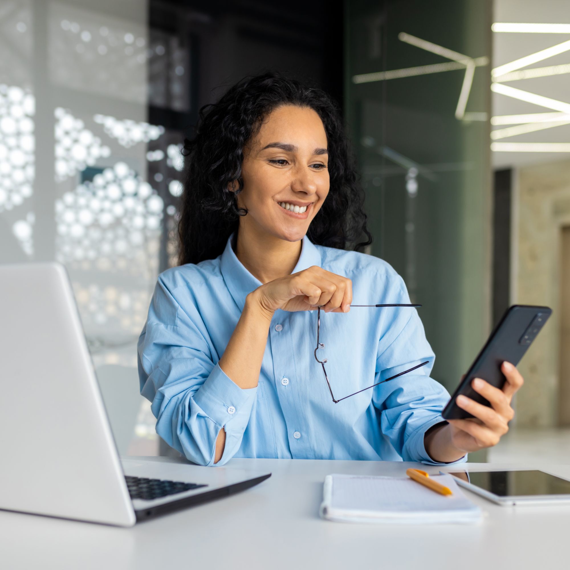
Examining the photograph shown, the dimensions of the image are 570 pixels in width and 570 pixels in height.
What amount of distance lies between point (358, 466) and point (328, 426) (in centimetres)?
29

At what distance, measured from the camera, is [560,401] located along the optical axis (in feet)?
24.1

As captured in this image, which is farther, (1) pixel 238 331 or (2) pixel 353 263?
(2) pixel 353 263

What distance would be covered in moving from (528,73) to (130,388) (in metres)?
2.70

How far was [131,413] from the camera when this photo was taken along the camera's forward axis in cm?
335

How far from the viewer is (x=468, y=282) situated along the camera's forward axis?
2.97m

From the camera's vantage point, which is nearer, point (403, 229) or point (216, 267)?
point (216, 267)

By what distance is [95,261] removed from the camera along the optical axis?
3.28m

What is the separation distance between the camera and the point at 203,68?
3.58 metres

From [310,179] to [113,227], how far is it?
2074 millimetres

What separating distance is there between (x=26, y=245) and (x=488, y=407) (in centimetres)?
265

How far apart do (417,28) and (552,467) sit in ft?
8.64

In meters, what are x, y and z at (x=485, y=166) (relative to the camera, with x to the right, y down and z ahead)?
(0.95, -0.56, 2.94)

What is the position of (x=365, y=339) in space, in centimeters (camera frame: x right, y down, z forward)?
(19, 13, 148)

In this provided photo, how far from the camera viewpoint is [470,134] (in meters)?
2.95

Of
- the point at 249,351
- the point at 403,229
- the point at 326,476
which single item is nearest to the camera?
the point at 326,476

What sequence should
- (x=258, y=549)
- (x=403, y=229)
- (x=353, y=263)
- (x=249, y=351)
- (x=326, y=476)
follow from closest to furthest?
(x=258, y=549), (x=326, y=476), (x=249, y=351), (x=353, y=263), (x=403, y=229)

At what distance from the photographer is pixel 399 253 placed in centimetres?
322

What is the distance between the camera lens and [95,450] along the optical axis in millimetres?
726

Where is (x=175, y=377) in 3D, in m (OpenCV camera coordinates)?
(-0.24, 0.20, 1.33)

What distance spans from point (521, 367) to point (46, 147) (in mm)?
6020

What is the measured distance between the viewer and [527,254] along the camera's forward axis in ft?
24.4

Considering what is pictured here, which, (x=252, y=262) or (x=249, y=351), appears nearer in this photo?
(x=249, y=351)
